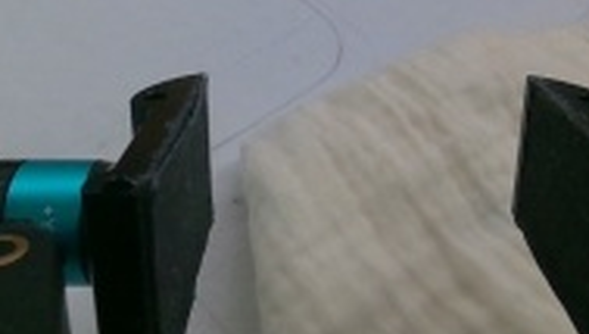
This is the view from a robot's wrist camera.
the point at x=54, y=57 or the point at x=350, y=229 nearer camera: The point at x=350, y=229
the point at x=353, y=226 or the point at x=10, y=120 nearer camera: The point at x=353, y=226
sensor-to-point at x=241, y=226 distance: 0.184 meters
